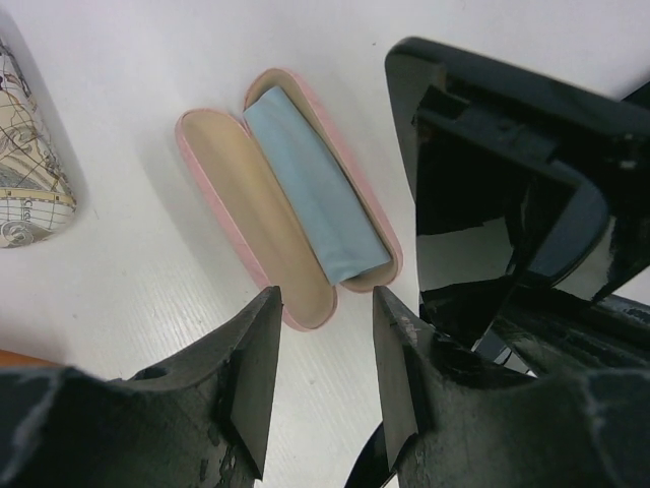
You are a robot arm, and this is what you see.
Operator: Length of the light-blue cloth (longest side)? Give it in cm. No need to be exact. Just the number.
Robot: 14
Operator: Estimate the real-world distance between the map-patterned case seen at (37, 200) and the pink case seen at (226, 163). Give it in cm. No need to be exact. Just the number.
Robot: 12
